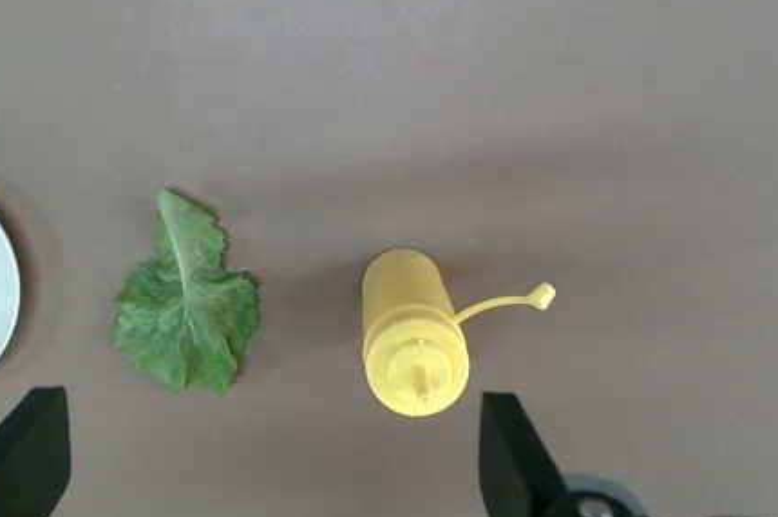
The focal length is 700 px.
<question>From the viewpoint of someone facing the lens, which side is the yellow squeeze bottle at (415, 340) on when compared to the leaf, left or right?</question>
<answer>left</answer>
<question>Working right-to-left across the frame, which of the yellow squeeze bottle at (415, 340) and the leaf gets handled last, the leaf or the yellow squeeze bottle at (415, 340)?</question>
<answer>the leaf</answer>
